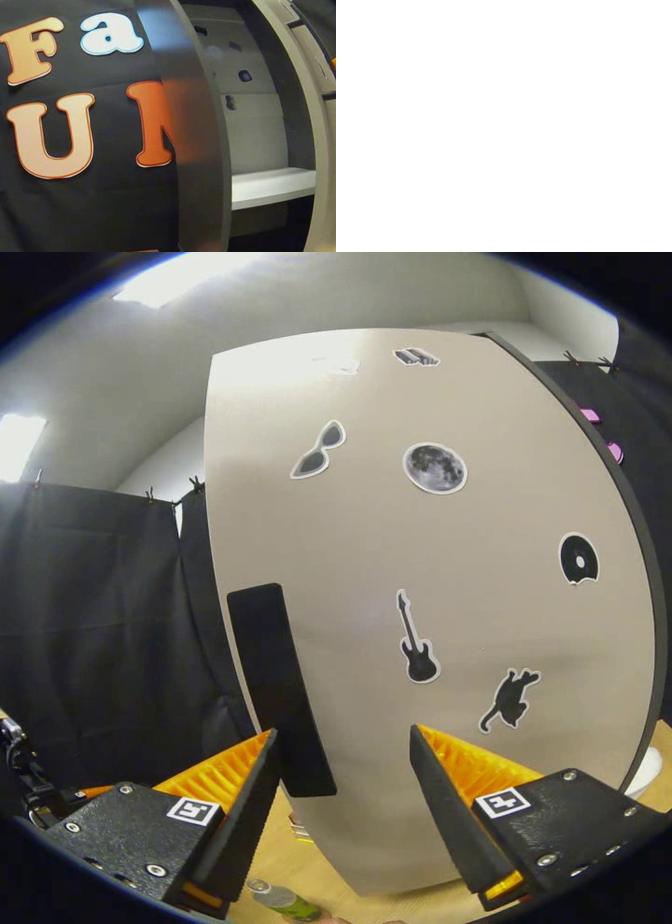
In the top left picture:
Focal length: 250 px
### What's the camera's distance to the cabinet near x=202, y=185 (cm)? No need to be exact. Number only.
48

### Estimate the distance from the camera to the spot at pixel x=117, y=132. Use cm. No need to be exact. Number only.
74

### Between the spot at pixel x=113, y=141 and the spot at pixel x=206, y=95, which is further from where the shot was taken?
spot at pixel x=113, y=141

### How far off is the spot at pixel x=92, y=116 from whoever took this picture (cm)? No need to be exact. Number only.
74

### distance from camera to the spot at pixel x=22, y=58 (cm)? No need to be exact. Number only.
75

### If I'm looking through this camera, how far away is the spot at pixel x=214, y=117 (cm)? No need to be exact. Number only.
38

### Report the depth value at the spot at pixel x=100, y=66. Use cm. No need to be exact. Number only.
79

